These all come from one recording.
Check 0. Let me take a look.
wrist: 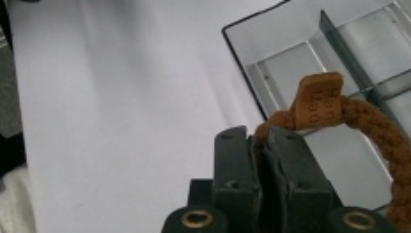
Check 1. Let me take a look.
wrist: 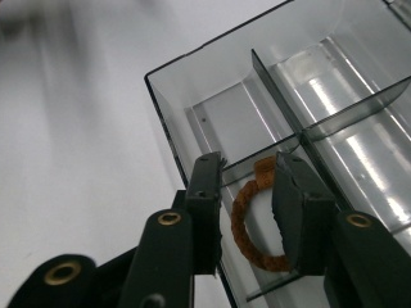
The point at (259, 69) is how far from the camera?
Approximately 169 millimetres.

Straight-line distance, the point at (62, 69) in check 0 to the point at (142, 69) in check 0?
~67 millimetres

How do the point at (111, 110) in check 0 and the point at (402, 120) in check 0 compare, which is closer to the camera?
The point at (402, 120) in check 0, it seems.

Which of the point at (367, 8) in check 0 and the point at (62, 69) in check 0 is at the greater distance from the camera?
That's the point at (62, 69) in check 0.

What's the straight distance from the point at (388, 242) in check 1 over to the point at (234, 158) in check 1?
I get 114 millimetres.

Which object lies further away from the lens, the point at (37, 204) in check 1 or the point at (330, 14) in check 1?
The farther one is the point at (37, 204) in check 1.

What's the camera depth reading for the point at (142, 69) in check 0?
That's 279 millimetres.

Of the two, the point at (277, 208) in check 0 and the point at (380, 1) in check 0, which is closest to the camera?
Looks like the point at (277, 208) in check 0.

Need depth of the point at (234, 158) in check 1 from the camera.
I'd estimate 169 millimetres.

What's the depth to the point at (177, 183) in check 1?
Somewhere near 175 millimetres.

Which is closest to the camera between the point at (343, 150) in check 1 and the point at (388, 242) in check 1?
The point at (388, 242) in check 1 is nearer.

